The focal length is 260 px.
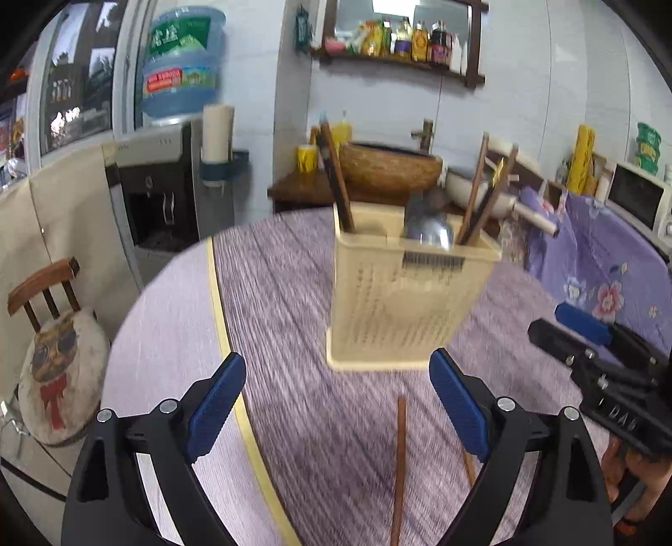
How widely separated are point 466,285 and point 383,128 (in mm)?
1074

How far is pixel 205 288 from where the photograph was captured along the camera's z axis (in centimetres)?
34.3

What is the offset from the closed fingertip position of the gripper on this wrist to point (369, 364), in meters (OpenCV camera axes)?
(0.035, 0.054, 0.136)

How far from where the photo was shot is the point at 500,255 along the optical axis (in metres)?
0.184

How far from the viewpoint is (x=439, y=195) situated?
87.7cm

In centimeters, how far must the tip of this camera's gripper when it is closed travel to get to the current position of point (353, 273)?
7.3

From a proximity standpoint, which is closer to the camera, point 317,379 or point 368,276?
point 368,276

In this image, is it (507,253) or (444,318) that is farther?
(507,253)

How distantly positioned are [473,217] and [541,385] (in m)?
0.249

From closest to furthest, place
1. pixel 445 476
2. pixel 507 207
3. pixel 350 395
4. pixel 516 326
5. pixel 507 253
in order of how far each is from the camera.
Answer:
pixel 445 476, pixel 350 395, pixel 516 326, pixel 507 207, pixel 507 253

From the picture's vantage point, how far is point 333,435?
0.204 meters

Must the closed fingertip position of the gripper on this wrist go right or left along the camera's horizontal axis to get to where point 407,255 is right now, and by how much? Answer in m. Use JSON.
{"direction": "right", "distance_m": 0.051}

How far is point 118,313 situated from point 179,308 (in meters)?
0.706

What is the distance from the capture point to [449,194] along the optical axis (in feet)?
2.640

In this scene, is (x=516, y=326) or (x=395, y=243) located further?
(x=516, y=326)

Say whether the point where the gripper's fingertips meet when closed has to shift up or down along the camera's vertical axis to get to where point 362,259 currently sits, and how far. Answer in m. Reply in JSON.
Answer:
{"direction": "up", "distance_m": 0.051}

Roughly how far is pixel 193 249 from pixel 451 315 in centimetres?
43.4

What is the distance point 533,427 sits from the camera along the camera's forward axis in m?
0.053

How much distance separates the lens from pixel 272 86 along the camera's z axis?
0.637 meters

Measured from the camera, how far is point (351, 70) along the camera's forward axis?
2.843 ft

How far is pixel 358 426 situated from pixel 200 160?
2.440ft

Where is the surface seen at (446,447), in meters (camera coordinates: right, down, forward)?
(0.105, 0.158, 0.194)

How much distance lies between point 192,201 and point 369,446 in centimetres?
73.9

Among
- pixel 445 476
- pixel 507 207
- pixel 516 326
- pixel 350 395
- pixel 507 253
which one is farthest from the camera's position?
pixel 507 253

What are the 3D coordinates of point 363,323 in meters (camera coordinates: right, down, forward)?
(0.024, 0.037, 0.225)

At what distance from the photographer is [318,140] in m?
0.199

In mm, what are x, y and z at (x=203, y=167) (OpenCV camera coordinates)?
(-378, -324, 608)
